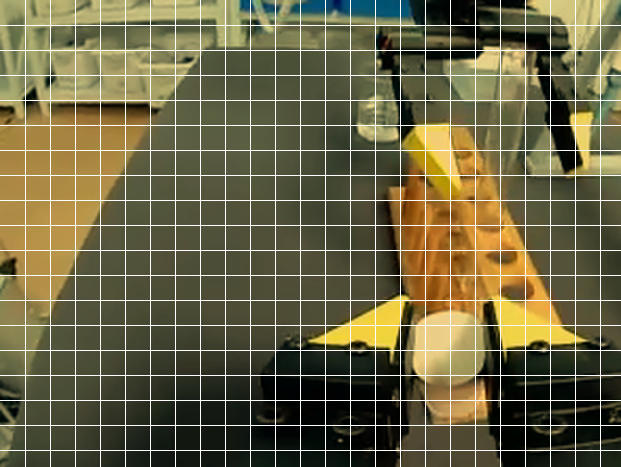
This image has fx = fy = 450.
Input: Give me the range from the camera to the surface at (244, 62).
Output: Looks like 73.2 cm.
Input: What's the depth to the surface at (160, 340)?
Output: It's 32.9 cm away.
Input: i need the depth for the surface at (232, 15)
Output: About 178.9 cm from the camera.
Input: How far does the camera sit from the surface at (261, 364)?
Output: It's about 31.4 cm away.
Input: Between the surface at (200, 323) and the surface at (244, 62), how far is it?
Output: Close to 52.9 cm.
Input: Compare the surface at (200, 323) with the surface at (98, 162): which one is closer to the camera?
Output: The surface at (200, 323), by the look of it.
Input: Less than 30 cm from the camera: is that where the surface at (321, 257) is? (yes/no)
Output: No
